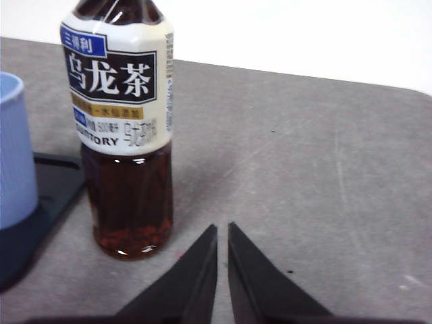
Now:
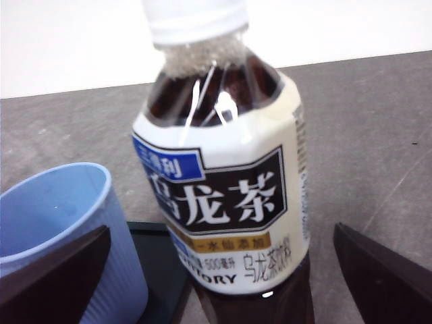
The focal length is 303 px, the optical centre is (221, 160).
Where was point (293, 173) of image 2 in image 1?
[163, 76]
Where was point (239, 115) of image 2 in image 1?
[133, 23]
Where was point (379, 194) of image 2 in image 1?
[239, 157]
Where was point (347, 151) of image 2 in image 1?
[226, 128]
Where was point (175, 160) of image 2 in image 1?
[89, 39]
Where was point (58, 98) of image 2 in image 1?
out of view
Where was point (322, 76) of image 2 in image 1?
[221, 75]
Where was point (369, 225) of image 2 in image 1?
[227, 174]
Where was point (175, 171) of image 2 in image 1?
[88, 47]
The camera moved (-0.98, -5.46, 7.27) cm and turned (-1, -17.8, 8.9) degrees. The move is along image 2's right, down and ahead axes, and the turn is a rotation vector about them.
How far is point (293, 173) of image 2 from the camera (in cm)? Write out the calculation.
Match in image 1: (163, 76)
Lens distortion: small
With the camera's turn undone = (163, 76) rotated by (1, 17.8, -8.9) degrees = (245, 74)
Disparity in y = 74 - 173 = -99 px
Pixels from centre = 74 - 160 = -86 px
Depth = (focal length × move down - pixels from centre × move ahead) / disparity = (303 × (-5.46) - (-86) × 7.27) / (-99) = (-1654.38 - (-625.22)) / (-99) = -1029.16 / (-99) = 10.4 cm
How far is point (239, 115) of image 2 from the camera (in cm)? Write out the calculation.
Match in image 1: (133, 23)
Lens distortion: small
With the camera's turn undone = (133, 23) rotated by (1, 17.8, -8.9) degrees = (209, 31)
Disparity in y = 31 - 115 = -84 px
Pixels from centre = 31 - 160 = -129 px
Depth = (focal length × move down - pixels from centre × move ahead) / disparity = (303 × (-5.46) - (-129) × 7.27) / (-84) = (-1654.38 - (-937.83)) / (-84) = -716.55 / (-84) = 8.5 cm
